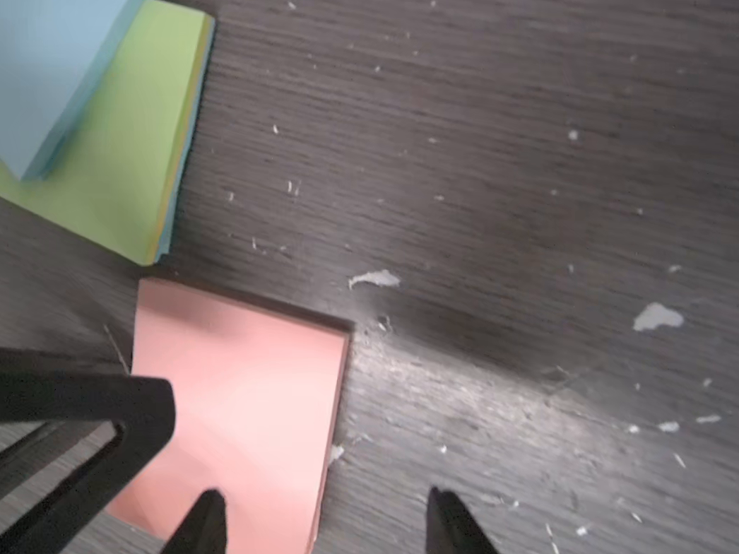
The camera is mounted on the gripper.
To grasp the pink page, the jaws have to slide left.
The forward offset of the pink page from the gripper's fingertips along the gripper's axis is 5.9cm.
